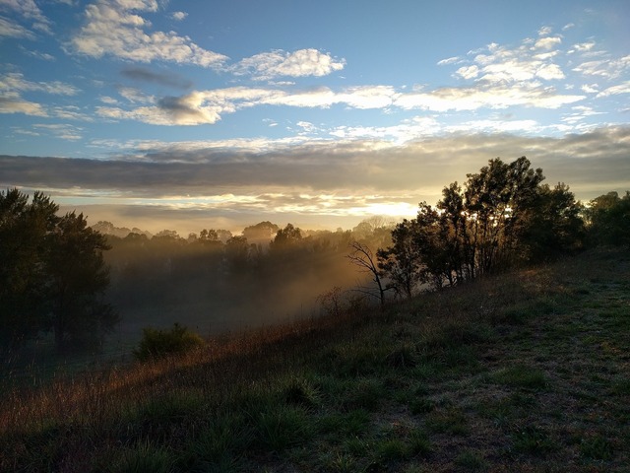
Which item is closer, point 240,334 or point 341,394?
point 341,394

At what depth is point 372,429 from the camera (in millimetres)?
5094

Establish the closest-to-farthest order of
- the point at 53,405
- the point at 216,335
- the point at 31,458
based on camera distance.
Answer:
the point at 31,458, the point at 53,405, the point at 216,335

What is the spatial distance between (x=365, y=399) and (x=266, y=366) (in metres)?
2.55

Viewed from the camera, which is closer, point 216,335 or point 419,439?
point 419,439

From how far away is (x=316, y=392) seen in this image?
627 cm

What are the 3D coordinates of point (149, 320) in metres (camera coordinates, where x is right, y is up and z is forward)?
(-31.37, -15.92, 70.94)

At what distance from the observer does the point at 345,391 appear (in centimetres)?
638

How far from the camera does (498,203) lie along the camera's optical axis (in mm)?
37469

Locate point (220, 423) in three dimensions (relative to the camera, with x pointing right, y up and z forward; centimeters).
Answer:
(-121, -241, 485)

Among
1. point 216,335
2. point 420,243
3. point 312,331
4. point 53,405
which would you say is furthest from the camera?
point 420,243

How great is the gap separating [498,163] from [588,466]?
3848 centimetres

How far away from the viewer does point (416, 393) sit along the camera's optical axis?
6363mm

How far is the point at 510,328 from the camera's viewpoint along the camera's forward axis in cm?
981

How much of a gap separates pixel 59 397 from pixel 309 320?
9.99m

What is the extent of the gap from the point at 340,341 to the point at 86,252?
129ft

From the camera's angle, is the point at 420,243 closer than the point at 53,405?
No

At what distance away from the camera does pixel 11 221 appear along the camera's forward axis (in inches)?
1226

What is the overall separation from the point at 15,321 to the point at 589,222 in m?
77.5

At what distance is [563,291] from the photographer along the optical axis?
13.8m

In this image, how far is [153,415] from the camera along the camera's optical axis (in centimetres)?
518

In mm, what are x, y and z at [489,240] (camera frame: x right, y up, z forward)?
(16841, -427, 36156)

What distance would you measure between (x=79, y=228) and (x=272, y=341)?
38.3 meters
